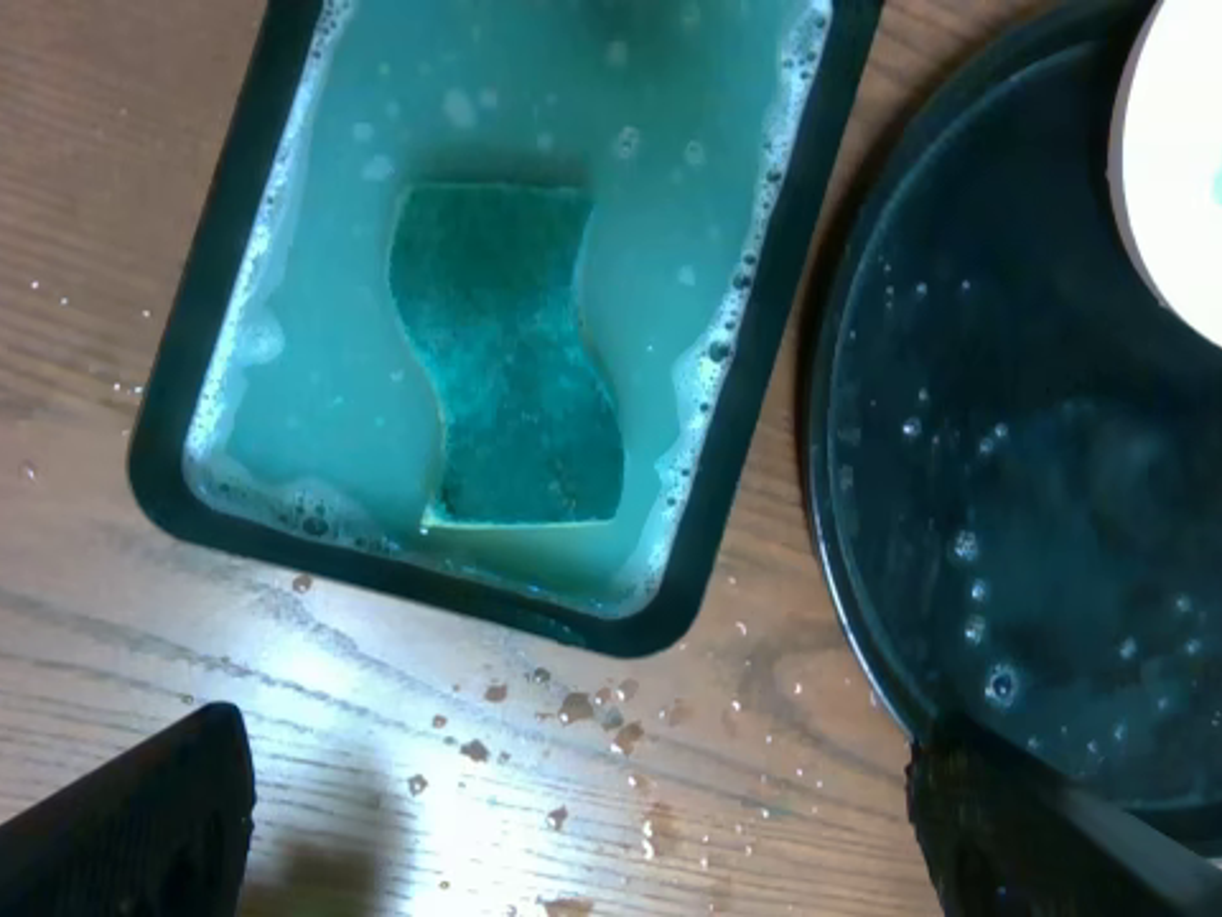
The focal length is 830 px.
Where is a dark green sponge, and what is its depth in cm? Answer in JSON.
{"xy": [490, 238], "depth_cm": 29.6}
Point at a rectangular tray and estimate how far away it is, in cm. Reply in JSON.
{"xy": [637, 635], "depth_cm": 31.5}
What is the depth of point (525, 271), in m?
0.299
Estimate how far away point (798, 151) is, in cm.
31.4
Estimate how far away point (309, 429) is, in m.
0.290
